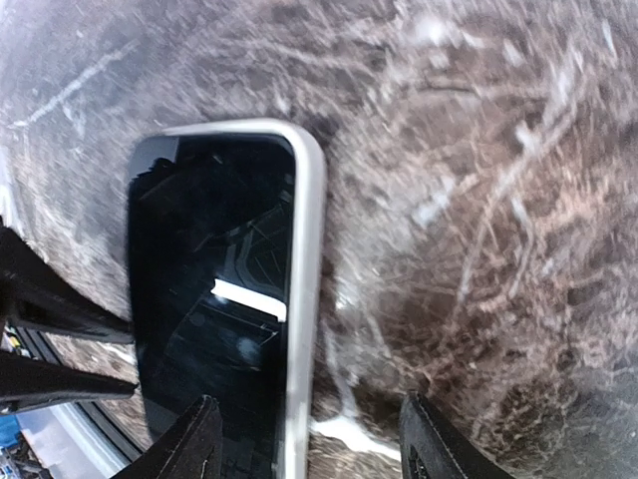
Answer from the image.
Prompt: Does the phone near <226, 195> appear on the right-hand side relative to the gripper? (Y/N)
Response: N.

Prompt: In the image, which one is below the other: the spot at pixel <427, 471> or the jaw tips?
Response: In the image, the spot at pixel <427, 471> is below the jaw tips.

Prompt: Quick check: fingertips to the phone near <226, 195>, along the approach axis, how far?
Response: Around 1.6 inches to go.

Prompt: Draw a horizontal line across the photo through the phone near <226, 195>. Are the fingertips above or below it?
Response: In the photo, the fingertips are below the phone near <226, 195>.

